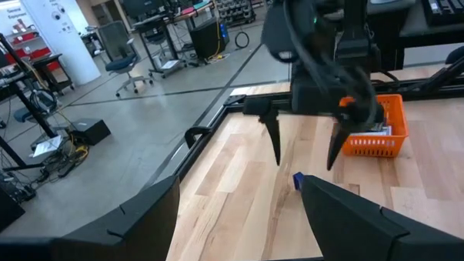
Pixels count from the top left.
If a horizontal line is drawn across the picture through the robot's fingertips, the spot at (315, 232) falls below it.
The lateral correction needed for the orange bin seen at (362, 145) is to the right.
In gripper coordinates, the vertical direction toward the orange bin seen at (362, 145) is down.
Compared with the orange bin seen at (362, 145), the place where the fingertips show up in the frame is lower.
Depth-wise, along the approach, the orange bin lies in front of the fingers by 0.332 m.
